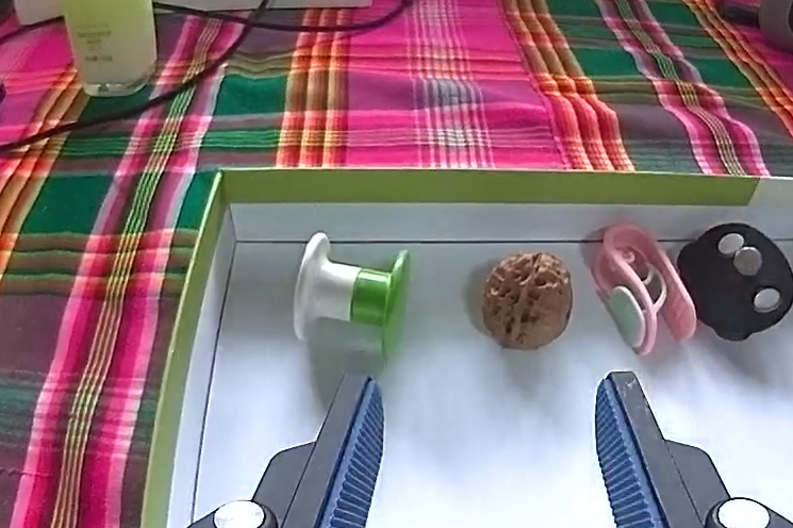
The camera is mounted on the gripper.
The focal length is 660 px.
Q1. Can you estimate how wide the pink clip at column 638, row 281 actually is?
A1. ~2.8 centimetres

